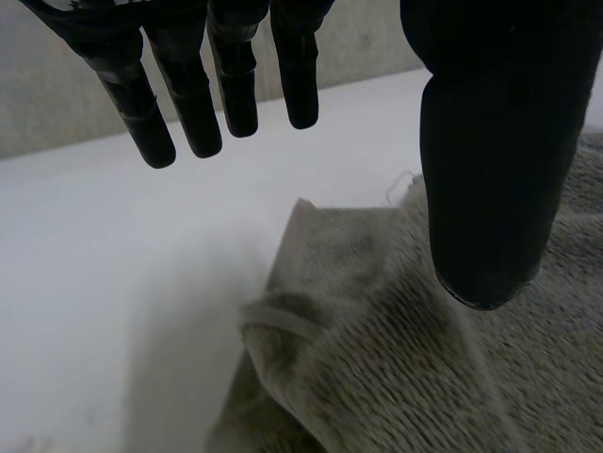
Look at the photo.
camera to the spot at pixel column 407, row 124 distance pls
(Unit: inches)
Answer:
20.1 inches
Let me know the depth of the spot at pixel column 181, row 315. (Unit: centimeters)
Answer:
23.1 centimeters
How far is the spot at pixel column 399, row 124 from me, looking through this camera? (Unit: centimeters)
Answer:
51.4 centimeters
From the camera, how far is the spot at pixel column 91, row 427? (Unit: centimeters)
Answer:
17.4 centimeters
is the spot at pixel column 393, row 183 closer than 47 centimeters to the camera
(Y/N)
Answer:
Y
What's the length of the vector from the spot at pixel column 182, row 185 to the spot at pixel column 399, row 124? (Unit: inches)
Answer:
11.9 inches
